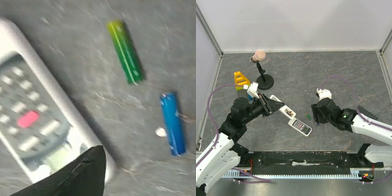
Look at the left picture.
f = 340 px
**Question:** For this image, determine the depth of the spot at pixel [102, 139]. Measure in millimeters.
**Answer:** That's 246 millimeters.

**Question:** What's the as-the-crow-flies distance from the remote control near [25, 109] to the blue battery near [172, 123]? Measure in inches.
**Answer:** About 3.9 inches apart.

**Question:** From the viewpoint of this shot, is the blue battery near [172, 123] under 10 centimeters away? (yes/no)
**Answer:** no

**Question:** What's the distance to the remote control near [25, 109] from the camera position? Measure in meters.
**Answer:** It's roughly 0.243 meters from the lens.

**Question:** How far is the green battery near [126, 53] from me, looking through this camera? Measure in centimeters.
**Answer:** The green battery near [126, 53] sits about 22.7 centimeters away.

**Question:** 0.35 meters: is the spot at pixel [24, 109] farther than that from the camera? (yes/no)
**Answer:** no

